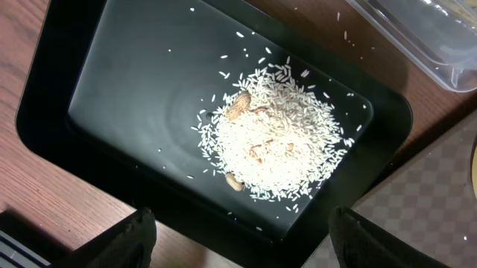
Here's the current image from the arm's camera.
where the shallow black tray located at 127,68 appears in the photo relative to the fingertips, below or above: Above.
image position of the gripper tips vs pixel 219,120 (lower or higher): Lower.
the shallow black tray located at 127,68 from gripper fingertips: 184 mm.
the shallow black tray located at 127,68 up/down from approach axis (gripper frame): Up: 30 mm.
